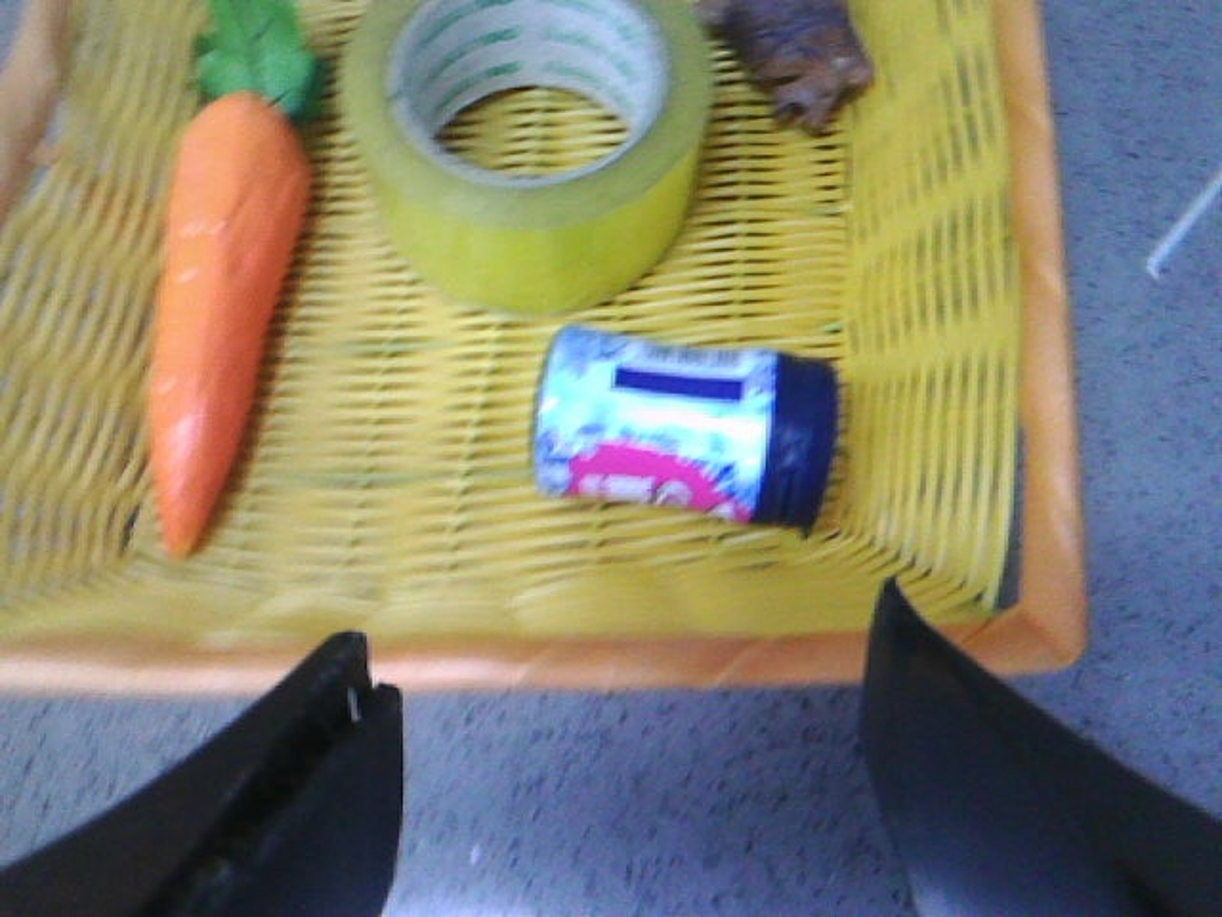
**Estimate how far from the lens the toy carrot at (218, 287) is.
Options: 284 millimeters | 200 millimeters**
284 millimeters

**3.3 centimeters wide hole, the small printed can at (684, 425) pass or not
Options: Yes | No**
No

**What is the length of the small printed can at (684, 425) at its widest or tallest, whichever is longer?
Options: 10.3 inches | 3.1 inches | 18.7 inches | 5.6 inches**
3.1 inches

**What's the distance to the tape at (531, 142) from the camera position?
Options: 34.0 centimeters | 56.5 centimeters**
34.0 centimeters

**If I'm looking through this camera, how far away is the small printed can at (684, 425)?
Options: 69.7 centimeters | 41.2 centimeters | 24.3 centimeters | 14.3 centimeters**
24.3 centimeters

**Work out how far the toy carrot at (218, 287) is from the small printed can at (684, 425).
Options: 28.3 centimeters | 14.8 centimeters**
14.8 centimeters

